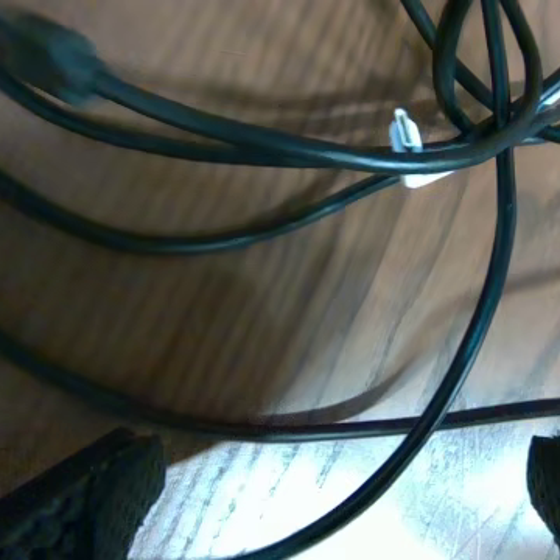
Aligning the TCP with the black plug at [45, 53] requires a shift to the left.
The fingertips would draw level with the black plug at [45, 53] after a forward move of 58 millimeters.
